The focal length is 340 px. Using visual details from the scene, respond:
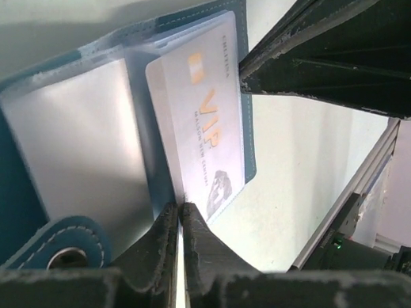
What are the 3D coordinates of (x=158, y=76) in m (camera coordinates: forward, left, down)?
(0.123, 0.017, -0.028)

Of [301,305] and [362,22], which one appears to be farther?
[362,22]

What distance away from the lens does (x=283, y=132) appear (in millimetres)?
252

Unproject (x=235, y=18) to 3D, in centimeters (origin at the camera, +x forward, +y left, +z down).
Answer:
(16.8, -1.4, -6.5)

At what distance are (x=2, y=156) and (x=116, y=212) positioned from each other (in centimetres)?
4.6

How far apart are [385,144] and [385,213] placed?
21.8cm

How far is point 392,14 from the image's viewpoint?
12.1 centimetres

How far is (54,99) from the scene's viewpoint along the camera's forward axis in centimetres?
9.9

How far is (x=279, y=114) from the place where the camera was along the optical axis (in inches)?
9.43

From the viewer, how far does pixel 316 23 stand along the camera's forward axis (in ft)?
0.410

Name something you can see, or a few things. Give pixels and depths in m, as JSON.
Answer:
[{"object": "whitish card", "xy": [204, 128], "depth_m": 0.151}]

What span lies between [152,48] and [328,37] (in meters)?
0.067

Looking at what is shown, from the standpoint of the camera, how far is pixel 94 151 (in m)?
0.114

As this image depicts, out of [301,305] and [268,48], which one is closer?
[301,305]

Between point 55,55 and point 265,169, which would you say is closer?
point 55,55

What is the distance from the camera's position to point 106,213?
125 millimetres

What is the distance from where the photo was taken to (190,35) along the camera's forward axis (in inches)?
5.22
